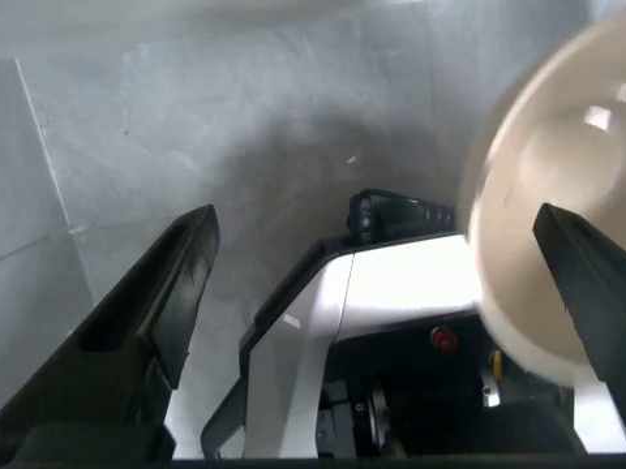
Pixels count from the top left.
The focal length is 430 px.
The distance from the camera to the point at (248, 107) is 59.0 centimeters.
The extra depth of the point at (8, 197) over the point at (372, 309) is 8.0 centimeters.
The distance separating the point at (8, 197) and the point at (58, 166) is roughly 9.6 centimeters.
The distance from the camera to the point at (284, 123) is 60.1 centimeters.
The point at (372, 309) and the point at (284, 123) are 29.9 centimeters apart.
